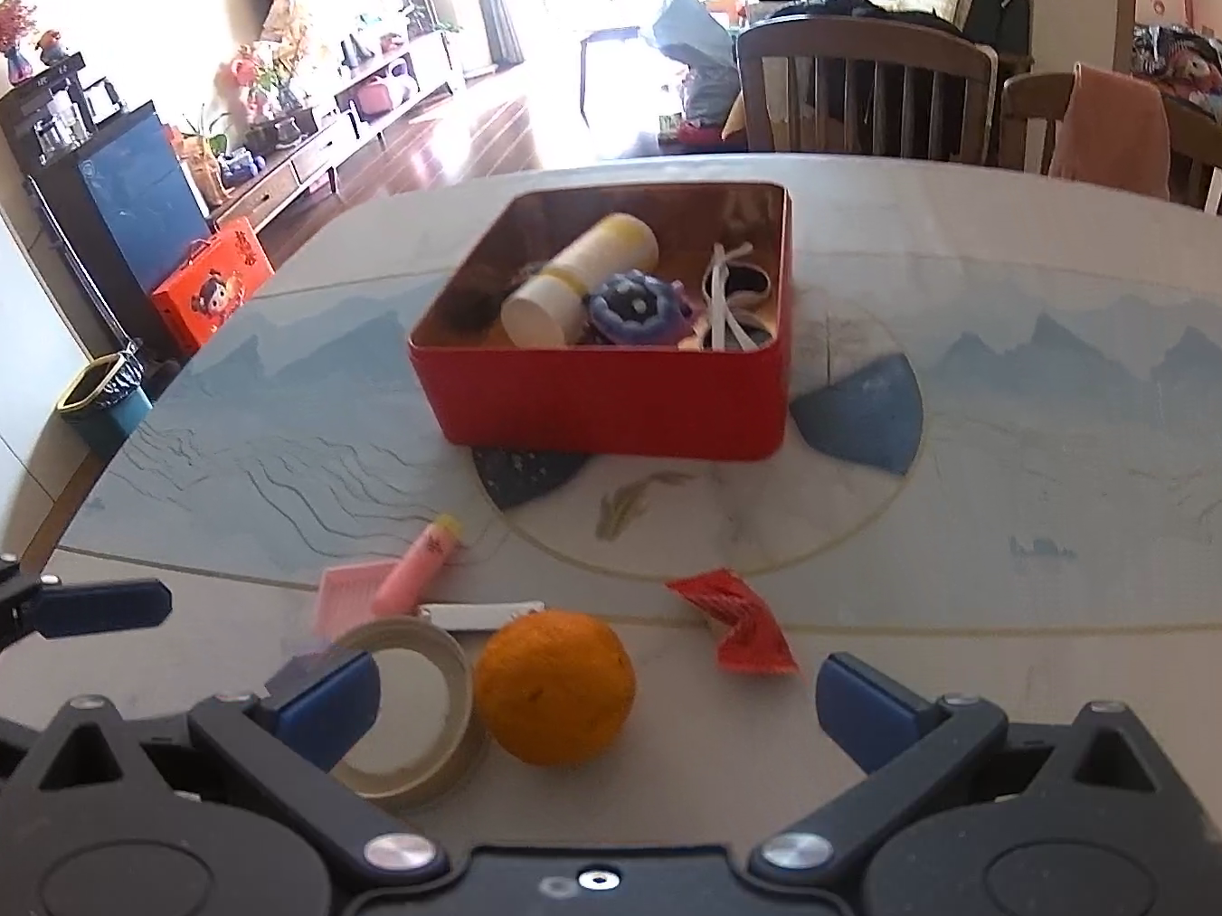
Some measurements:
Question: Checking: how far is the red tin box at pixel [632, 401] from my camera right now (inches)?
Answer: 11.7

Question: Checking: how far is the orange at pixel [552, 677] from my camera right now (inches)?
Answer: 7.8

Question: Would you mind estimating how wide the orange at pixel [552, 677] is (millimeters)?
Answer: 52

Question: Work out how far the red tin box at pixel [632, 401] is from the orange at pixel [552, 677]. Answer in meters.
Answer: 0.142

